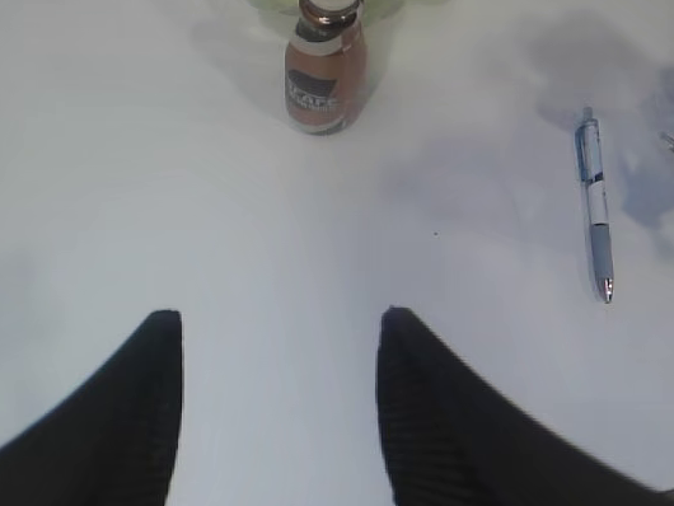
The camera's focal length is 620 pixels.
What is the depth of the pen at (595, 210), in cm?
47.9
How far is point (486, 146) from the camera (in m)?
0.48
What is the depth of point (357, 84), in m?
0.43
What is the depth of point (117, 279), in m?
0.46
